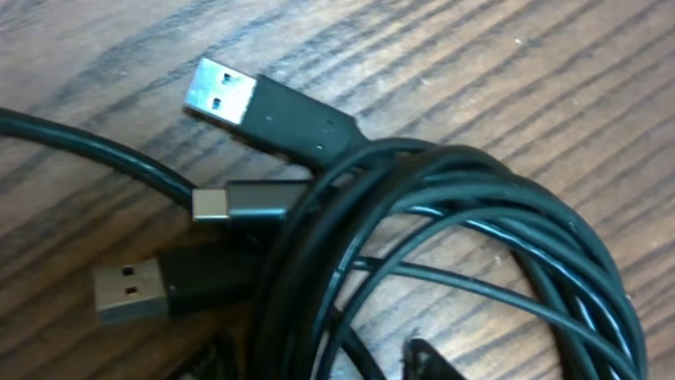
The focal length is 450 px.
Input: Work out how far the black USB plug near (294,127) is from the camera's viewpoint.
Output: Looks like 10 cm.
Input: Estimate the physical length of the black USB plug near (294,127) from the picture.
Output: 4 cm, roughly.
